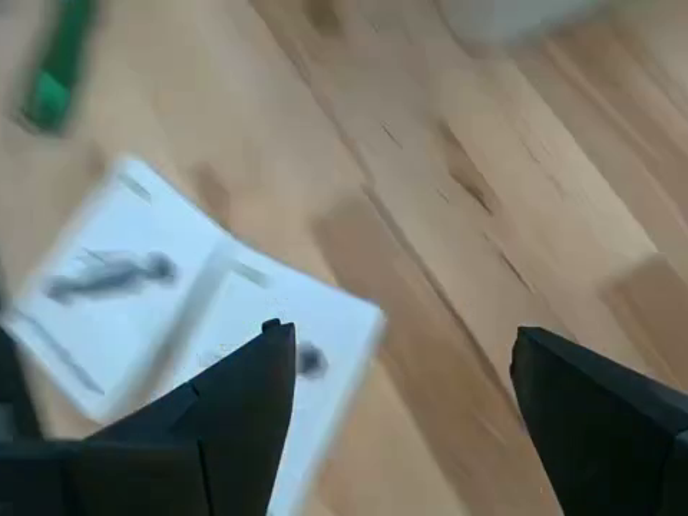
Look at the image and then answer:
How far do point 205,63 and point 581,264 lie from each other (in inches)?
9.22

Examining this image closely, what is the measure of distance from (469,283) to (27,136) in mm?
291

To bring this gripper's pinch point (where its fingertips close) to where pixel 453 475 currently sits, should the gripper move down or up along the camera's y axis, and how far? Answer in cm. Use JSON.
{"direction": "down", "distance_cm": 7.6}

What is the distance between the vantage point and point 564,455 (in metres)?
0.081

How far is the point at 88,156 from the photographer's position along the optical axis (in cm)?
29.0

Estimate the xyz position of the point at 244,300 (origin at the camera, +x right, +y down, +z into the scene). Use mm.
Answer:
(-48, 21, 229)

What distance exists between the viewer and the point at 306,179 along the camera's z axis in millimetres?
247

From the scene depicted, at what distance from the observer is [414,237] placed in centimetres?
22.6

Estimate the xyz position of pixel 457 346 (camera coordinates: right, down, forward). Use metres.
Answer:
(0.052, 0.040, 0.211)

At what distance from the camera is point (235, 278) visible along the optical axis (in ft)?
0.761

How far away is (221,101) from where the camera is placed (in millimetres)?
271

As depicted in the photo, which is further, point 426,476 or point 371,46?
point 371,46

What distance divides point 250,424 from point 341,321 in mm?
137

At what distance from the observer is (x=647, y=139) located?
0.672 ft

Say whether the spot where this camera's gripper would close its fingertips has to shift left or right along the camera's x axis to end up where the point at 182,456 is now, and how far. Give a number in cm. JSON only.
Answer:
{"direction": "left", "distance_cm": 3.4}

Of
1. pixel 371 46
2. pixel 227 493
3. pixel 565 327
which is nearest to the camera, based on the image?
pixel 227 493

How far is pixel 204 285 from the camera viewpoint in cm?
23.6

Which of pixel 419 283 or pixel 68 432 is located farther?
pixel 68 432

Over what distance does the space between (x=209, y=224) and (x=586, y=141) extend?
188mm

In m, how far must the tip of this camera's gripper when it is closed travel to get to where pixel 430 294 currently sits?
0.113

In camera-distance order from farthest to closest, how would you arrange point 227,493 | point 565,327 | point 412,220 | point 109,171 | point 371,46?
point 109,171 → point 371,46 → point 412,220 → point 565,327 → point 227,493

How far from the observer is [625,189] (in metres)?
0.204

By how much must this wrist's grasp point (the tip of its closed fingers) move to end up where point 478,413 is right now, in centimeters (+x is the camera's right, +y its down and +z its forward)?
(4.4, 5.0, 9.5)

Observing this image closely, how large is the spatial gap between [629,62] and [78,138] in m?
0.311

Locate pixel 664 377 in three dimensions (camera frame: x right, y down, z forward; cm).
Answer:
(13.3, 5.0, 18.6)

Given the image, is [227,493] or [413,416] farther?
[413,416]

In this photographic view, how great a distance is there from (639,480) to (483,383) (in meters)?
0.147
